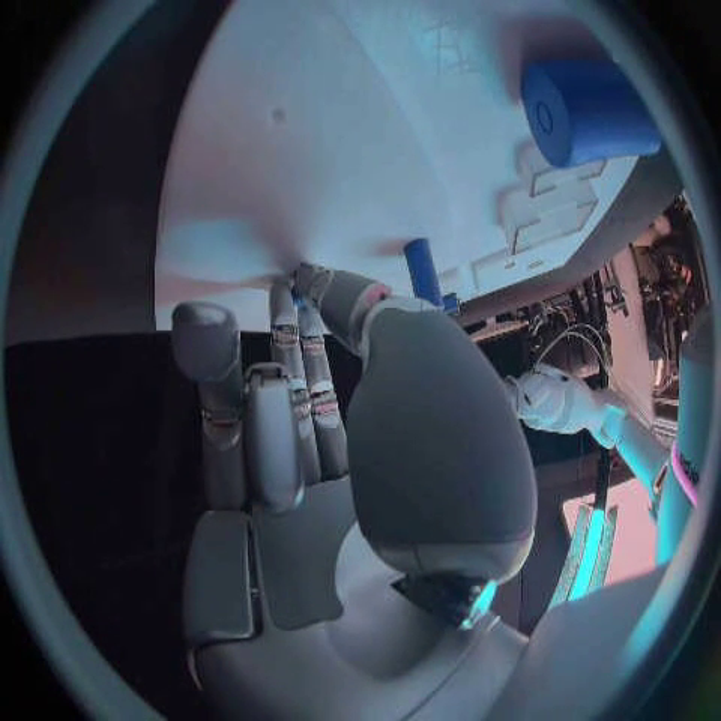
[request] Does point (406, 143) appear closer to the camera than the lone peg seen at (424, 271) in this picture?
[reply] Yes.
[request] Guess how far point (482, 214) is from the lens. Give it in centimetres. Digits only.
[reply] 10.5
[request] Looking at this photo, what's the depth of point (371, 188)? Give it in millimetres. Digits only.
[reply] 80
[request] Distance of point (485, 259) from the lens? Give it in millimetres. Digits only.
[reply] 165
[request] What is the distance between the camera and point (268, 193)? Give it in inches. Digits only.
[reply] 2.6
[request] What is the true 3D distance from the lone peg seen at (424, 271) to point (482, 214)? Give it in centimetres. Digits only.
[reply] 5.9
